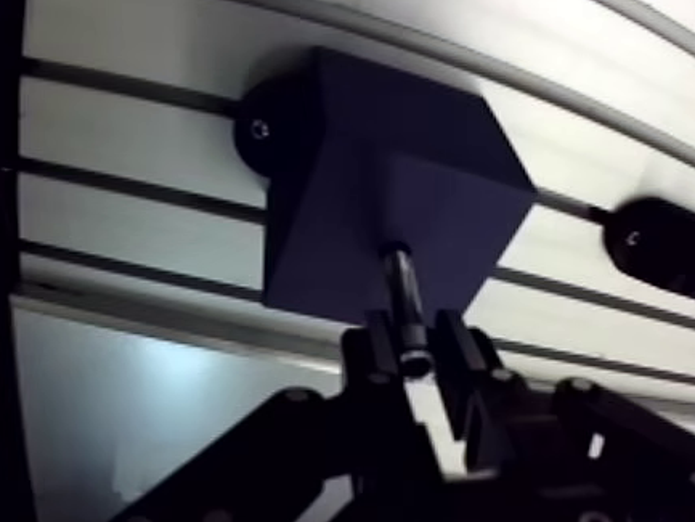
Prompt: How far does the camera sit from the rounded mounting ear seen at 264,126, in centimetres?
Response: 24 cm from the camera.

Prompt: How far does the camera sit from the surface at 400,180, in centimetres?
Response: 19 cm from the camera.

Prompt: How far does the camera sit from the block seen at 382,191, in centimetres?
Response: 19 cm from the camera.

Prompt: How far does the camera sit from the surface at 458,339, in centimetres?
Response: 16 cm from the camera.

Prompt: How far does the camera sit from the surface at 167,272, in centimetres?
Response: 30 cm from the camera.

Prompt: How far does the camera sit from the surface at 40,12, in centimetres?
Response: 20 cm from the camera.

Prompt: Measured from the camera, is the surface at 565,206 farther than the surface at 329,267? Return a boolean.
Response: true

